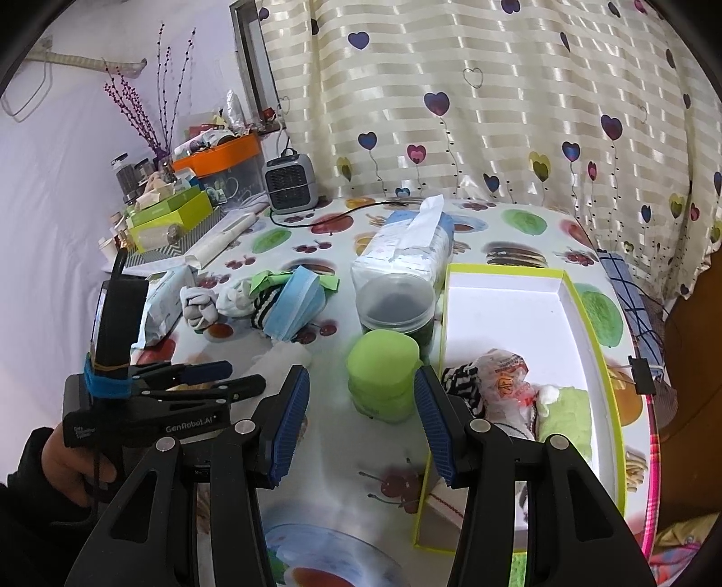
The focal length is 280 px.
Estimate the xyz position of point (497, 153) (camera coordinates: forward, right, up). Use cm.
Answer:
(52.8, 32.6, 35.3)

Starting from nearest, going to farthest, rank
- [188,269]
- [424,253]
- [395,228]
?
[424,253] → [395,228] → [188,269]

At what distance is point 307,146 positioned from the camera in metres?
0.626

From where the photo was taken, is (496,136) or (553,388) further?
(496,136)

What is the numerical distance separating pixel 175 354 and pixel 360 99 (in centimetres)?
65.2

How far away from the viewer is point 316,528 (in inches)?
5.90

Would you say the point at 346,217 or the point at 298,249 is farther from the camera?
the point at 346,217

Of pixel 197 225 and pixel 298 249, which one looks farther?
pixel 197 225

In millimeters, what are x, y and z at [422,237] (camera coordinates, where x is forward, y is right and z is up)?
(258, 61, 63)

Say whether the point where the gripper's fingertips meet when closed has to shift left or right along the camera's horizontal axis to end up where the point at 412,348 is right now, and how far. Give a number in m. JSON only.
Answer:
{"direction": "right", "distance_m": 0.037}

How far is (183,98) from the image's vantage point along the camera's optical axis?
2.153ft

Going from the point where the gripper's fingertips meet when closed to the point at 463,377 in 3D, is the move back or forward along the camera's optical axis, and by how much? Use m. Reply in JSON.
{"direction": "forward", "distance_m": 0.064}

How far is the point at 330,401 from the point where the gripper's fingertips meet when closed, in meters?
0.122

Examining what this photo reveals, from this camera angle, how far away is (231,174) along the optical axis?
0.732 m

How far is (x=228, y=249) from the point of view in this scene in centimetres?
53.0

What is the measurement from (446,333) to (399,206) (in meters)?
0.356

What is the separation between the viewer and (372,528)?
0.147 metres

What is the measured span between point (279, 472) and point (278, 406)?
0.025m

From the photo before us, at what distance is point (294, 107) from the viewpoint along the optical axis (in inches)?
21.66

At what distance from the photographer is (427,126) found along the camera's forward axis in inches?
22.17

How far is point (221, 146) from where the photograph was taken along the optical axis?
62.9 cm

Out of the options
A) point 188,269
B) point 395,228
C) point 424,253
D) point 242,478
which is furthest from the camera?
point 188,269

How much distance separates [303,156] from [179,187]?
467mm

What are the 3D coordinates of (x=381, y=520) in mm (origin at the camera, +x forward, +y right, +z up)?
(151, 16, -153)

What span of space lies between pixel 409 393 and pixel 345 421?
0.224 ft

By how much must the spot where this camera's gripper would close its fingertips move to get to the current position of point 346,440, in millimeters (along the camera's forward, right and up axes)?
(77, -11, -75)

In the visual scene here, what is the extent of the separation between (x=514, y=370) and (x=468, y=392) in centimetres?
3.8
